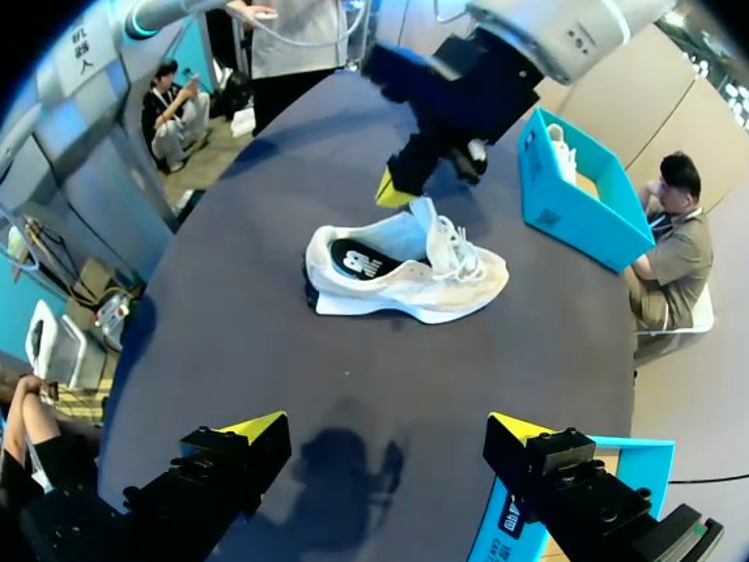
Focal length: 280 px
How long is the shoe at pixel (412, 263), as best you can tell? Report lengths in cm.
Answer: 24.8 cm or so.
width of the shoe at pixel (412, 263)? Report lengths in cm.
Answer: 14.1 cm or so.
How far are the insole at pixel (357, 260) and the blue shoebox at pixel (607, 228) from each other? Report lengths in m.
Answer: About 0.500 m, straight-line.
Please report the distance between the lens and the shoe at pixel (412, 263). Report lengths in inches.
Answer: Approximately 11.4 in.
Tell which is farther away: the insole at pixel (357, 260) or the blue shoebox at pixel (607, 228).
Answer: the blue shoebox
